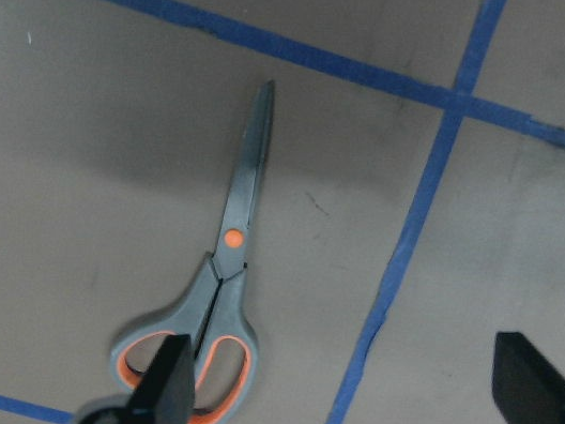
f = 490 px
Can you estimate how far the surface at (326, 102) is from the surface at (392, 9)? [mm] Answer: 53 mm.
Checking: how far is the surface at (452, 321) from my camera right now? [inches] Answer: 10.5 in.
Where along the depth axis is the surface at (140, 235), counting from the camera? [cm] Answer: 25.8 cm.
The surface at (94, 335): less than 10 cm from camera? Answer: No.
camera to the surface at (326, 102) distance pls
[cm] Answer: 24.3 cm.
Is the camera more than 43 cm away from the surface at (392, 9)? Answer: No.
